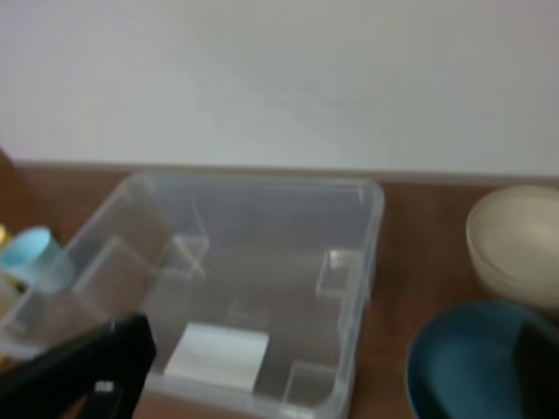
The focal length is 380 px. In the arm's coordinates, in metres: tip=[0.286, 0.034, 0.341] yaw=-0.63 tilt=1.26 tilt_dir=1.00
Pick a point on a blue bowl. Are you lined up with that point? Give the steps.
Blue bowl: at (461, 378)
Where the gripper would land if lowered vertically: below the picture
Gap right in the picture ≈ 0.077 m
Gap up in the picture ≈ 0.130 m
Picture right, in the arm's axes = (cos(yaw), sin(yaw)) = (cos(-0.63), sin(-0.63)) = (0.808, -0.589)
Picture up, in the arm's axes = (-sin(yaw), cos(yaw)) = (0.589, 0.808)
Move = gap right × picture right + gap up × picture up = 0.077 × (0.808, -0.589) + 0.130 × (0.589, 0.808) = (0.139, 0.060) m
Target = tip + move = (0.286, 0.034) + (0.139, 0.060) = (0.425, 0.094) m
Length of the move = √(0.139² + 0.060²) = 0.151 m
Lined up (within 0.02 m)? 0.151 ≥ 0.02, so no
